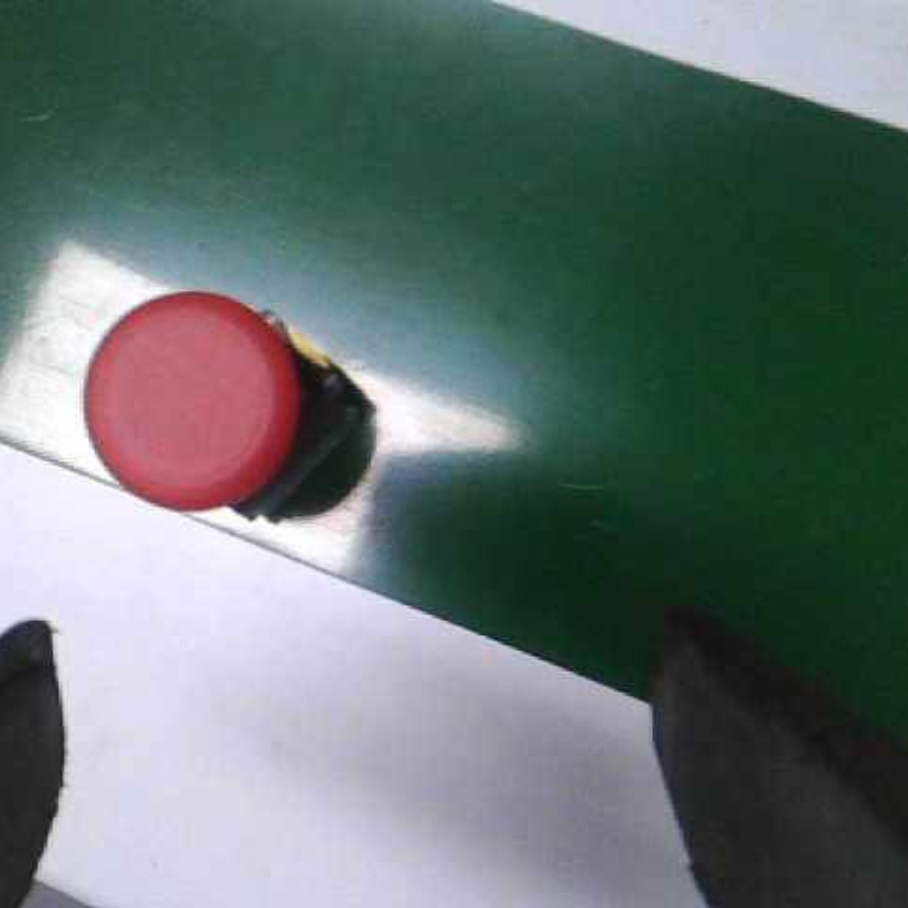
- lateral correction for the red button: left
- the red button ahead of fingertips along the gripper's axis: 39mm
- gripper line to the red button, vertical (wrist cam): up 26mm
